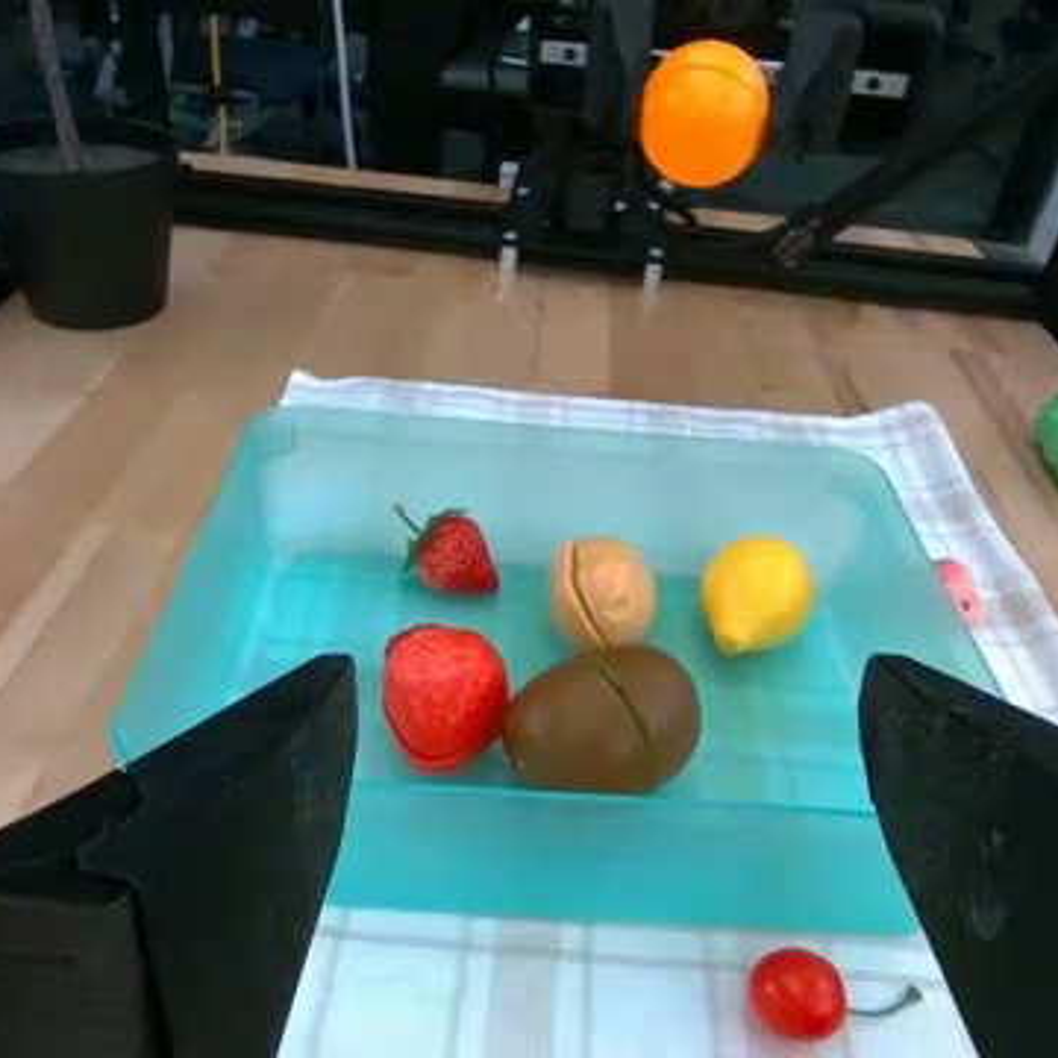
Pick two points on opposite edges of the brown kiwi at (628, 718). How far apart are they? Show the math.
True span ≈ 6.2 cm
Endpoints: (509, 718), (700, 718)
Span in the image = 700 - 509 = 191 px
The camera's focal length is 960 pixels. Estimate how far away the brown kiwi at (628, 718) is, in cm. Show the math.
Distance = focal length * true span / span in the image = 960 * 6.2 / 191 = 31.2 cm
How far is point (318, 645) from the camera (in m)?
0.373
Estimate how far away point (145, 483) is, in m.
0.453
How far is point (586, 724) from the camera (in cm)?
29.3
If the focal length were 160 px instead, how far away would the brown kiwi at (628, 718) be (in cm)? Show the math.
Distance = focal length * true span / span in the image = 160 * 6.2 / 191 = 5.2 cm
